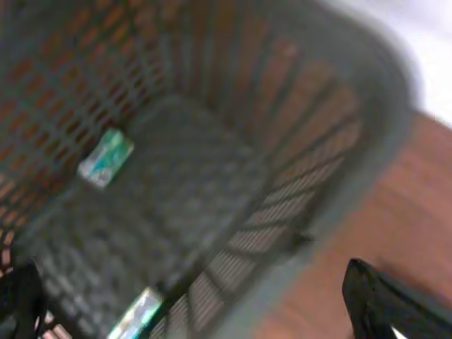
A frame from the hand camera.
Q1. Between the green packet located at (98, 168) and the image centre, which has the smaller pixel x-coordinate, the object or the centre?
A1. the object

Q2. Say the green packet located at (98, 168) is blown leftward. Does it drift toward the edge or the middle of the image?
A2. the edge

